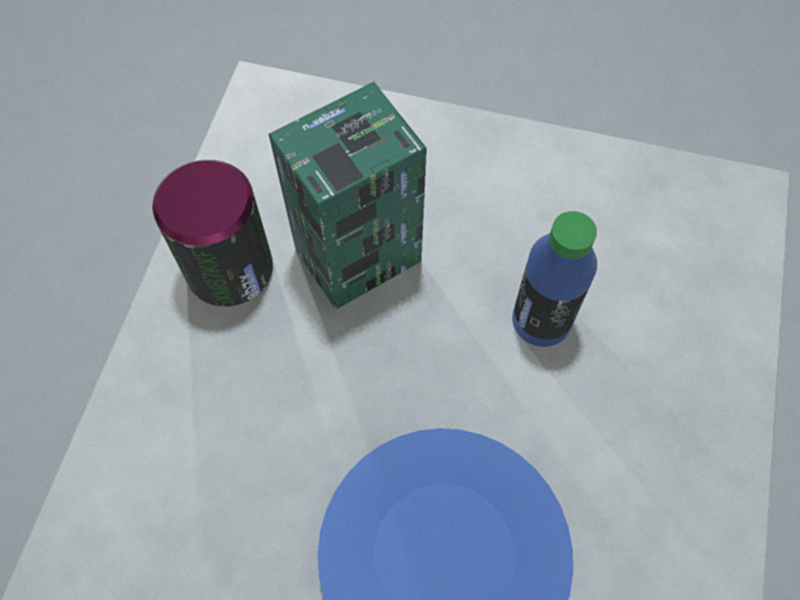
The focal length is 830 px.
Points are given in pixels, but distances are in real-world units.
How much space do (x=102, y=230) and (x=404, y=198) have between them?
3.471ft

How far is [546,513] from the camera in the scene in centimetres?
59.5

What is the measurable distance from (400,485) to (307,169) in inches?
9.46

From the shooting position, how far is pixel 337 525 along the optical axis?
0.592 metres

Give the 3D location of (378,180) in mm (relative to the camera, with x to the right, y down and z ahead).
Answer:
(-14, -80, 556)

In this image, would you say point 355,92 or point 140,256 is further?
point 140,256

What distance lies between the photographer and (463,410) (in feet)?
2.115

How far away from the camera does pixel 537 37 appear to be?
1702 mm

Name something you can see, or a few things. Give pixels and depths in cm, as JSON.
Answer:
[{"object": "bottle", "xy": [556, 280], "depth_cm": 57.3}]

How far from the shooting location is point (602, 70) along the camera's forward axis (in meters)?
1.664

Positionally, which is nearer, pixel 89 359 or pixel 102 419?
pixel 102 419

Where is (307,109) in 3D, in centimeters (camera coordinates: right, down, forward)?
(-8.6, -17.8, 77.3)

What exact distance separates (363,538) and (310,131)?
11.41 inches

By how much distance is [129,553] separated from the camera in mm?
598

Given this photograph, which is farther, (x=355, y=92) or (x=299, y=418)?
(x=299, y=418)

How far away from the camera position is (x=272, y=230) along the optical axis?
716mm

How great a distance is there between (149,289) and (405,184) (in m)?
0.251

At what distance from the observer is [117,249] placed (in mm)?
1485
